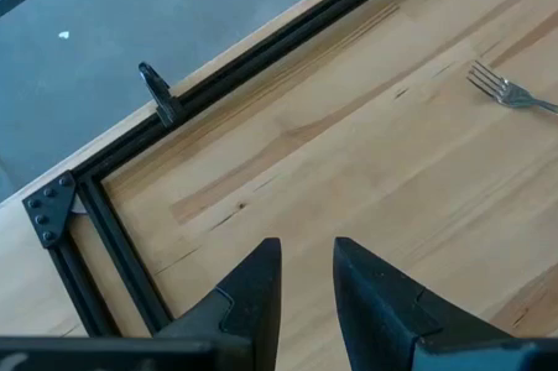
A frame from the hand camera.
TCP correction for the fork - 22 cm right, 1 cm up
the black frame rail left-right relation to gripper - left
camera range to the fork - 39 cm
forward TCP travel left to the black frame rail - 29 cm
